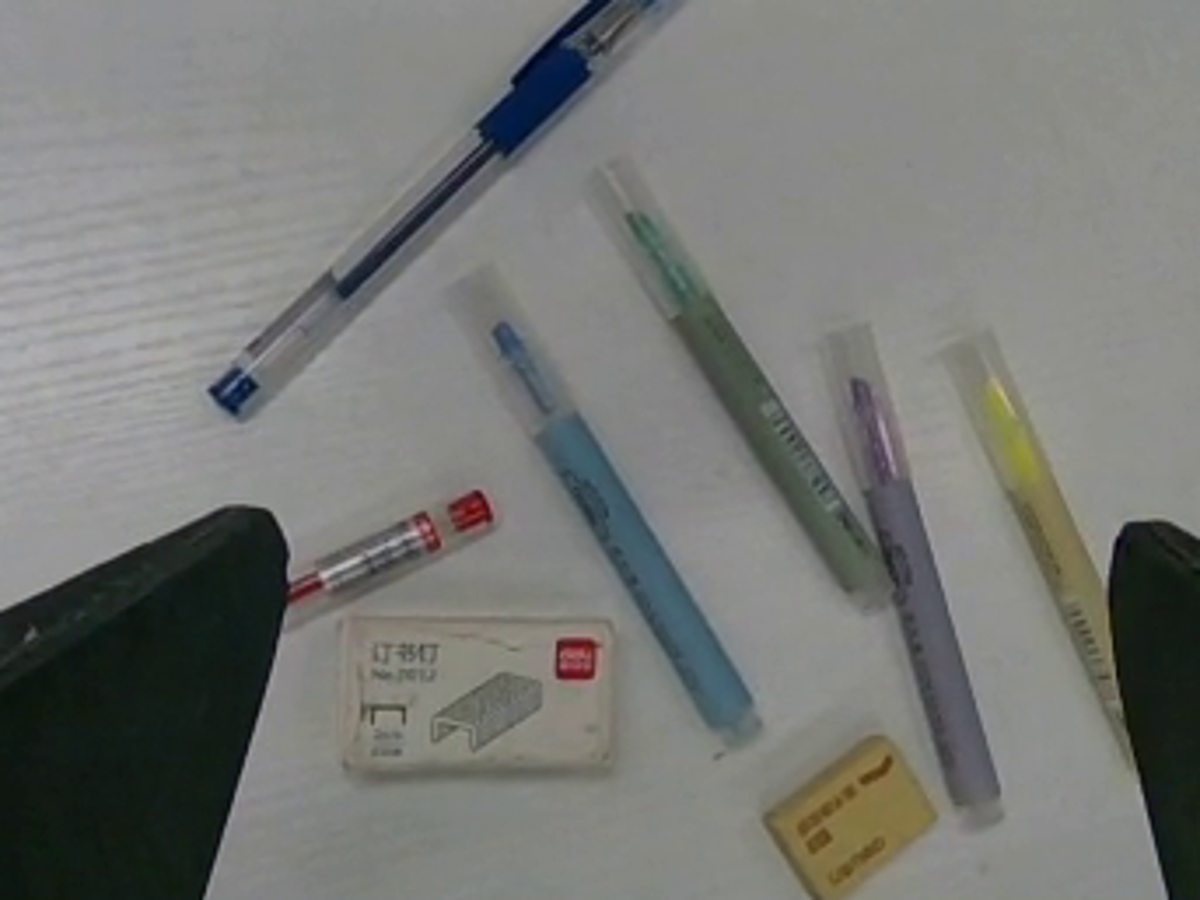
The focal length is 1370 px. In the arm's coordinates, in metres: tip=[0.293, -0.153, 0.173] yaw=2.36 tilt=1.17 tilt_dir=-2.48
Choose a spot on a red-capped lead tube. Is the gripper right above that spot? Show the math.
Red-capped lead tube: pixel (393, 551)
Going straight down, the gripper lands at: (506, 640)
Offset right in the image ≈ -0.024 m
Offset up in the image ≈ 0.018 m
Image right, in the arm's axes = (cos(yaw), sin(yaw)) = (cos(2.36), sin(2.36)) = (-0.710, 0.704)
Image up, in the arm's axes = (-sin(yaw), cos(yaw)) = (-0.704, -0.710)
Move = offset right × image right + offset up × image up = -0.024 × (-0.710, 0.704) + 0.018 × (-0.704, -0.710) = (0.004, -0.030) m
Target = tip + move = (0.293, -0.153) + (0.004, -0.030) = (0.297, -0.183) m
Distance to move = √(0.004² + (-0.030)²) = 0.030 m
Lined up (within 0.02 m)? 0.030 ≥ 0.02, so no
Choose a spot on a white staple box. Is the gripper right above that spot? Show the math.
White staple box: pixel (474, 688)
Going straight down, the gripper lands at: (506, 640)
Offset right in the image ≈ -0.006 m
Offset up in the image ≈ -0.009 m
Image right, in the arm's axes = (cos(yaw), sin(yaw)) = (cos(2.36), sin(2.36)) = (-0.710, 0.704)
Image up, in the arm's axes = (-sin(yaw), cos(yaw)) = (-0.704, -0.710)
Move = offset right × image right + offset up × image up = -0.006 × (-0.710, 0.704) + (-0.009) × (-0.704, -0.710) = (0.011, 0.002) m
Target = tip + move = (0.293, -0.153) + (0.011, 0.002) = (0.304, -0.151) m
Distance to move = √(0.011² + 0.002²) = 0.011 m
Lined up (within 0.02 m)? 0.011 < 0.02, so yes
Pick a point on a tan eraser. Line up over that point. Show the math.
Tan eraser: pixel (848, 817)
Going straight down, the gripper lands at: (506, 640)
Offset right in the image ≈ 0.076 m
Offset up in the image ≈ -0.034 m
Image right, in the arm's axes = (cos(yaw), sin(yaw)) = (cos(2.36), sin(2.36)) = (-0.710, 0.704)
Image up, in the arm's axes = (-sin(yaw), cos(yaw)) = (-0.704, -0.710)
Move = offset right × image right + offset up × image up = 0.076 × (-0.710, 0.704) + (-0.034) × (-0.704, -0.710) = (-0.030, 0.078) m
Target = tip + move = (0.293, -0.153) + (-0.030, 0.078) = (0.263, -0.075) m
Distance to move = √((-0.030)² + 0.078²) = 0.084 m
Lined up to begin with (within 0.02 m)? 0.084 ≥ 0.02, so no
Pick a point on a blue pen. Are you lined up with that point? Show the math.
Blue pen: pixel (456, 190)
Going straight down, the gripper lands at: (506, 640)
Offset right in the image ≈ -0.016 m
Offset up in the image ≈ 0.100 m
Image right, in the arm's axes = (cos(yaw), sin(yaw)) = (cos(2.36), sin(2.36)) = (-0.710, 0.704)
Image up, in the arm's axes = (-sin(yaw), cos(yaw)) = (-0.704, -0.710)
Move = offset right × image right + offset up × image up = -0.016 × (-0.710, 0.704) + 0.100 × (-0.704, -0.710) = (-0.059, -0.082) m
Target = tip + move = (0.293, -0.153) + (-0.059, -0.082) = (0.234, -0.235) m
Distance to move = √((-0.059)² + (-0.082)²) = 0.101 m
Lined up (within 0.02 m)? 0.101 ≥ 0.02, so no
